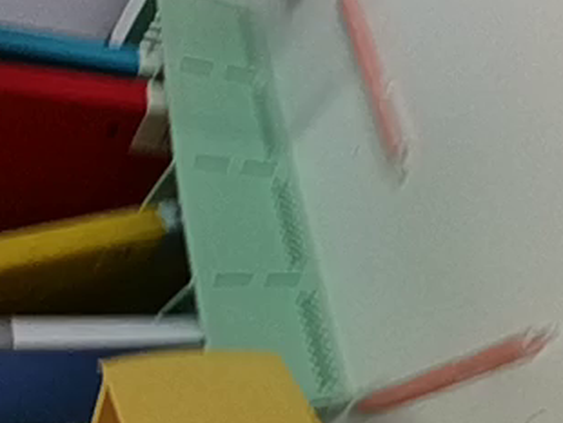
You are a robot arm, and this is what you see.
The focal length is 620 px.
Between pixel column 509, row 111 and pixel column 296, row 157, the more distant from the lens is pixel column 296, row 157.
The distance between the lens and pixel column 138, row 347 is 315 millimeters.
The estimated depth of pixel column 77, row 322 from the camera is 314 millimeters.
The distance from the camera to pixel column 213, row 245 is 369 millimeters.
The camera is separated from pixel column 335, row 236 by 389 millimeters.
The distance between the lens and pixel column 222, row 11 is 470 millimeters.
